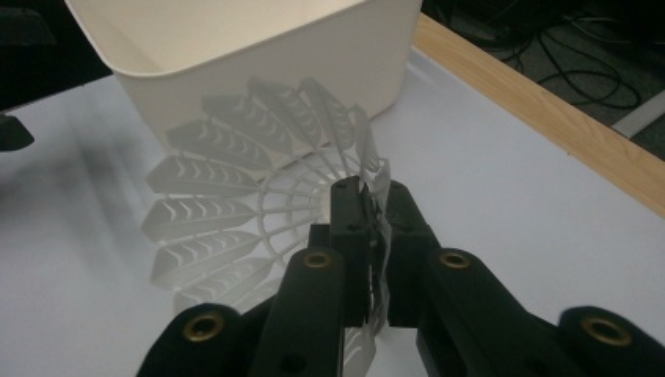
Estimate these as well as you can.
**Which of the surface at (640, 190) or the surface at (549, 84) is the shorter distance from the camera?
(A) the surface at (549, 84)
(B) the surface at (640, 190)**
(B)

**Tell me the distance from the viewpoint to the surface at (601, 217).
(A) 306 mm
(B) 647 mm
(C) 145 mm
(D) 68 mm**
(A)

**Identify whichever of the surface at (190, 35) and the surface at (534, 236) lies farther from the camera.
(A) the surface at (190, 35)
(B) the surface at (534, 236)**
(A)

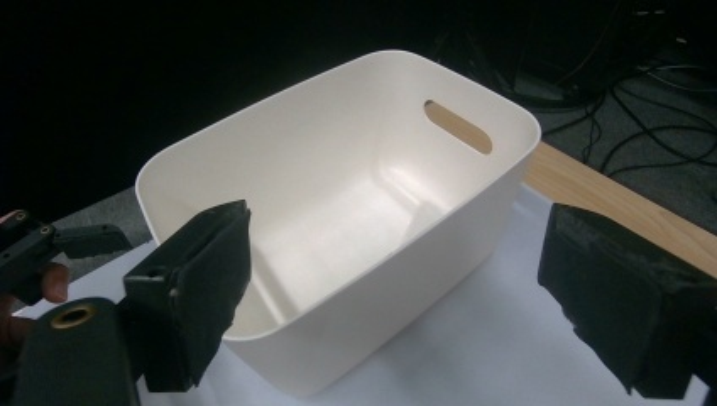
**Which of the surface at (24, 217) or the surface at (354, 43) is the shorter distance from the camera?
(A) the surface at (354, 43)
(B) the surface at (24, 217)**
(B)

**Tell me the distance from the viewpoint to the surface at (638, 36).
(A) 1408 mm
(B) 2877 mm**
(A)

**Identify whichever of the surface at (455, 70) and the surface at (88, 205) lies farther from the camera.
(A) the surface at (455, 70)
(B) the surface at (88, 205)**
(A)

